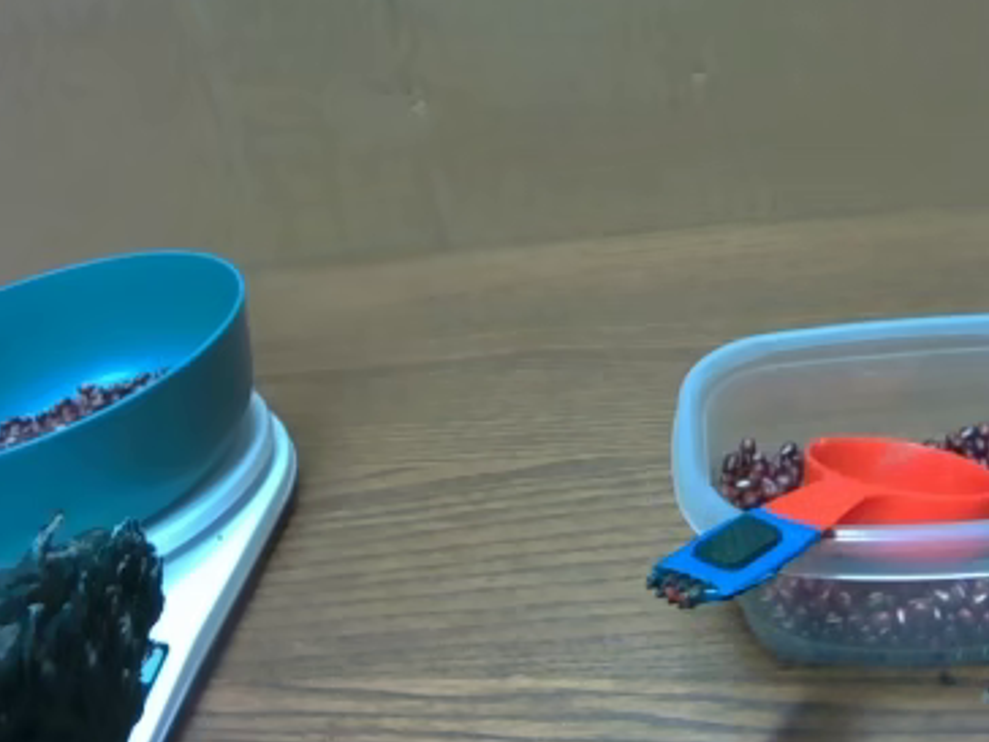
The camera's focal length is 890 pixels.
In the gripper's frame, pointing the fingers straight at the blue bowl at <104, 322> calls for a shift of 25 centimetres left and 14 centimetres down.
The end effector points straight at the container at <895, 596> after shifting 9 centimetres right and 13 centimetres down.
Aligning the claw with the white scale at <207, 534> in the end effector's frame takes 16 centimetres left and 18 centimetres down.
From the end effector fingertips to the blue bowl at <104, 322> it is 42 centimetres.
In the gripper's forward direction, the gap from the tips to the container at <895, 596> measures 12 centimetres.
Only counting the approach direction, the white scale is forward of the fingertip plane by 21 centimetres.
